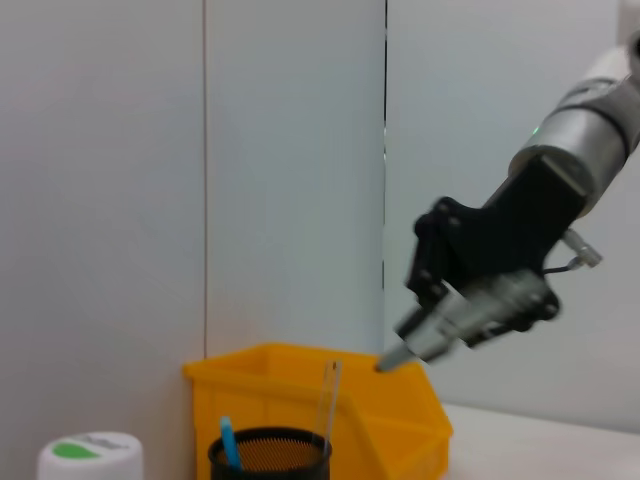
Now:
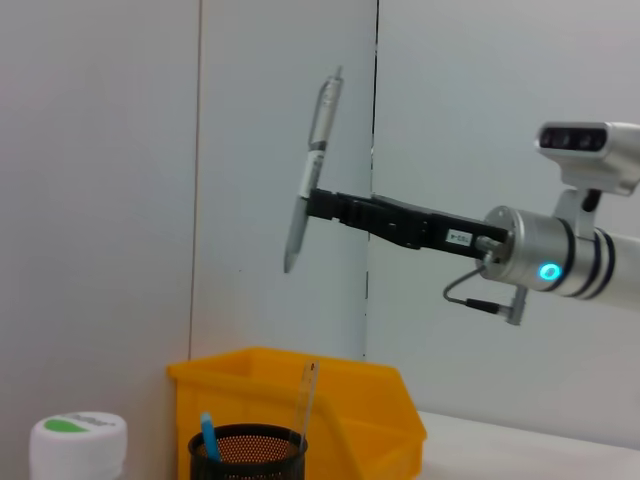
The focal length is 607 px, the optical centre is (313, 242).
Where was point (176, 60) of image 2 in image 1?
[182, 48]
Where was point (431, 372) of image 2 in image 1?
[452, 363]
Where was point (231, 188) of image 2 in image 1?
[243, 180]
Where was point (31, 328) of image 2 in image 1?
[41, 332]
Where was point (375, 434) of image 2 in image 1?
[399, 431]
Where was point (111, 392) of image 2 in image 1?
[126, 395]
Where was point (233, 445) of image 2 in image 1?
[254, 449]
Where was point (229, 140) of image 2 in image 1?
[239, 130]
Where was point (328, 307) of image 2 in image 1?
[345, 299]
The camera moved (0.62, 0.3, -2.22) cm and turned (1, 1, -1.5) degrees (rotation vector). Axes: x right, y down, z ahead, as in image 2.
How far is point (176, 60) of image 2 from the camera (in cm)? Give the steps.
Match in image 1: (182, 48)
Lens distortion: small
Corrected for the turn = (182, 48) rotated by (-1, -1, 1.5) degrees = (177, 55)
Shift in y = 55 − 60 = -5 px, too small to triangulate
Depth by eye ≈ 59.0 cm
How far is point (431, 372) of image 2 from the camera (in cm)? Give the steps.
Match in image 1: (452, 363)
Lens distortion: small
Corrected for the turn = (452, 363) rotated by (-1, -1, 1.5) degrees = (438, 377)
Shift in x = 438 − 431 = 7 px, too small to triangulate
Depth by eye ≈ 92.0 cm
